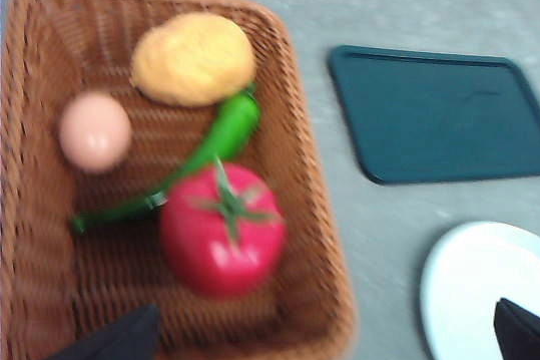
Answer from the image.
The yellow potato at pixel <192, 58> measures 9.1 cm across.
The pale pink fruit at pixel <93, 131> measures 4.8 cm across.
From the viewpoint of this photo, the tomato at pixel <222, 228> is 26.6 cm away.
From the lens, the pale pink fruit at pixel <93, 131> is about 30.1 cm away.
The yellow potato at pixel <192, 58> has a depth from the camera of 32.9 cm.
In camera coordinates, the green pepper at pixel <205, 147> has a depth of 33.4 cm.
